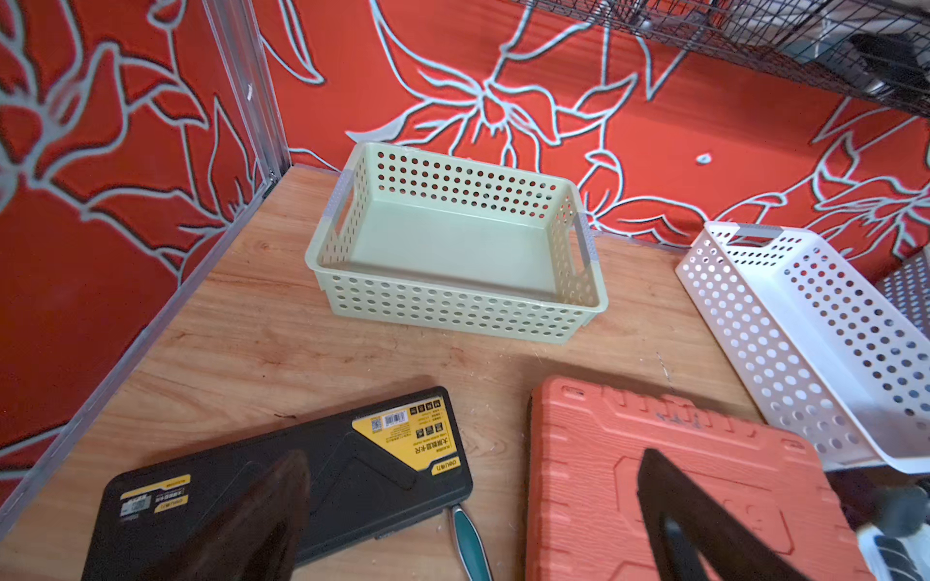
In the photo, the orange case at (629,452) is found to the right of the gripper.
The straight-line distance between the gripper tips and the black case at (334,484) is 205 mm.
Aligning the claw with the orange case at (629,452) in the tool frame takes 131 mm right and 152 mm down.
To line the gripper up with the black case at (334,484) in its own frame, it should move 102 mm left and 152 mm down.
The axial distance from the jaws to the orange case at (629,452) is 118 mm.
